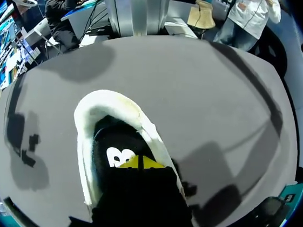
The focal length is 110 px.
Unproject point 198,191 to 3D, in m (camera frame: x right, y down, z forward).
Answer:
(0.079, 0.128, 0.145)

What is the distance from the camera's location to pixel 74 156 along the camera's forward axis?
15.3cm

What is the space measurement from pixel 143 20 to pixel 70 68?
445 mm

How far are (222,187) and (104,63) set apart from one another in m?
0.347

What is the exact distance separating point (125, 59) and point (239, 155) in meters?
0.319

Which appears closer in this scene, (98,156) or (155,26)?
(98,156)

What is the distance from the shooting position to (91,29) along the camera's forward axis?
0.603 meters

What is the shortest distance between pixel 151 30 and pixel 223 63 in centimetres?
46.1

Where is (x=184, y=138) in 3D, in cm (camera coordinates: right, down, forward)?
(5.3, 4.0, 17.6)

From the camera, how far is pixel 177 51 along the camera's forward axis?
249 millimetres

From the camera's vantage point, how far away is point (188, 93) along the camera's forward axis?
20.6 centimetres

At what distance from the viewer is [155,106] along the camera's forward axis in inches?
7.58

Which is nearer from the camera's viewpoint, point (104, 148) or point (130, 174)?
point (130, 174)

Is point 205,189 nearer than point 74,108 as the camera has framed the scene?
Yes

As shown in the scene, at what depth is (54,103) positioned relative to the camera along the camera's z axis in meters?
0.183

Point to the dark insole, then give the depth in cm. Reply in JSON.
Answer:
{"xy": [110, 142], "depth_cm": 10.3}

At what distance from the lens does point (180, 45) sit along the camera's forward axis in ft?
0.852

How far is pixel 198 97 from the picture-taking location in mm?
204
